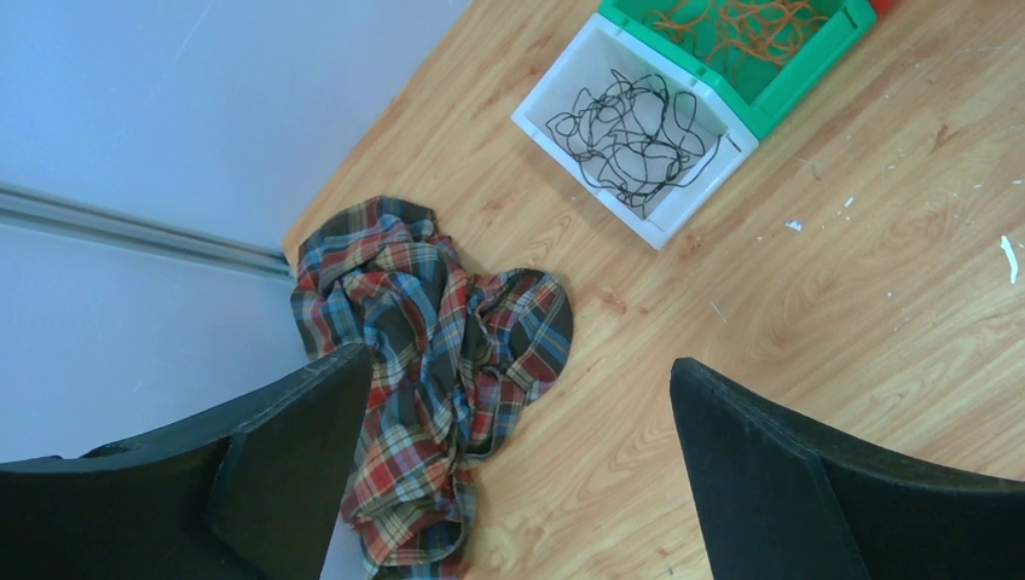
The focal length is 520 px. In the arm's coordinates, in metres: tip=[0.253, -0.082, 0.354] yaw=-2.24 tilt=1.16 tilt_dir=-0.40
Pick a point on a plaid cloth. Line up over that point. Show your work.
Plaid cloth: at (468, 332)
Where the gripper would land: (730, 395)
Gap right in the picture ≈ -0.226 m
Gap up in the picture ≈ 0.056 m
Picture right, in the arm's axes = (cos(yaw), sin(yaw)) = (cos(-2.24), sin(-2.24)) = (-0.620, -0.784)
Picture up, in the arm's axes = (-sin(yaw), cos(yaw)) = (0.784, -0.620)
Move = gap right × picture right + gap up × picture up = -0.226 × (-0.620, -0.784) + 0.056 × (0.784, -0.620) = (0.184, 0.142) m
Target = tip + move = (0.253, -0.082) + (0.184, 0.142) = (0.437, 0.060) m
Distance to move = √(0.184² + 0.142²) = 0.232 m
Lined up to begin with (within 0.02 m)? 0.232 ≥ 0.02, so no
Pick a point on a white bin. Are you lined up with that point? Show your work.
White bin: at (603, 51)
Where the gripper would land: (730, 395)
Gap right in the picture ≈ -0.080 m
Gap up in the picture ≈ 0.307 m
Picture right, in the arm's axes = (cos(yaw), sin(yaw)) = (cos(-2.24), sin(-2.24)) = (-0.620, -0.784)
Picture up, in the arm's axes = (-sin(yaw), cos(yaw)) = (0.784, -0.620)
Move = gap right × picture right + gap up × picture up = -0.080 × (-0.620, -0.784) + 0.307 × (0.784, -0.620) = (0.290, -0.128) m
Target = tip + move = (0.253, -0.082) + (0.290, -0.128) = (0.543, -0.210) m
Distance to move = √(0.290² + (-0.128)²) = 0.317 m
Lined up (within 0.02 m)? 0.317 ≥ 0.02, so no
